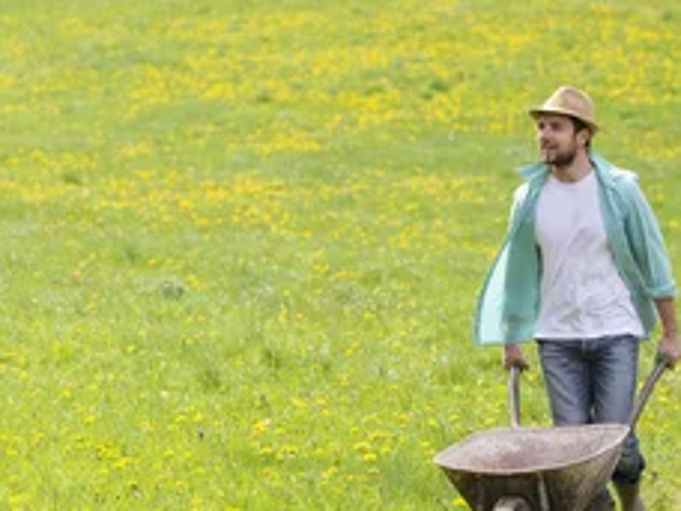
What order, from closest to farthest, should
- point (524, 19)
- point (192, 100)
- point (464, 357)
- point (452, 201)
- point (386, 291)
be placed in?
point (464, 357), point (386, 291), point (452, 201), point (192, 100), point (524, 19)

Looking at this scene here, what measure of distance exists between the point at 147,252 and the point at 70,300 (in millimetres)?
3826

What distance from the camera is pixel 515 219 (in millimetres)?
10432

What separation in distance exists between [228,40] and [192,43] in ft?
3.10

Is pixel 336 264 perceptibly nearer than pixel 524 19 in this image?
Yes

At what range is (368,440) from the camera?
13.1m

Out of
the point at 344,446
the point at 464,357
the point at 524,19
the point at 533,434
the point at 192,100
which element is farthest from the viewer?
the point at 524,19

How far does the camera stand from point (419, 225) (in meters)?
24.8

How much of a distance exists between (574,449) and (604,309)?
1.14 m

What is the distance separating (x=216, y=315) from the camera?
57.9ft

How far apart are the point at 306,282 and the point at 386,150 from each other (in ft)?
38.8

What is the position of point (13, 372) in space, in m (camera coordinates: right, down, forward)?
(-2.80, 1.00, 14.50)

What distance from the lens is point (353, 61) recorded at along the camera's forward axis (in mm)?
41298

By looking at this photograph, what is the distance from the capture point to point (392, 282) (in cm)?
2026

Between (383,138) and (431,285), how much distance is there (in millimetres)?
12957

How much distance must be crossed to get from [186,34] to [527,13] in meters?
9.08

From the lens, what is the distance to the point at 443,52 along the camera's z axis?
41615 mm

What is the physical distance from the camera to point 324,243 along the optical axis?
76.3 ft

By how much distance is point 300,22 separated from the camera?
47146 mm

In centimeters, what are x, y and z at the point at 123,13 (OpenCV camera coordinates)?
(-652, -728, 5161)

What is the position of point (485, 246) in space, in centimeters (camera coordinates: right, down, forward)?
(194, -11, 2340)

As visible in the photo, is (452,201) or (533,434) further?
(452,201)

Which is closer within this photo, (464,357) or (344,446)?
(344,446)
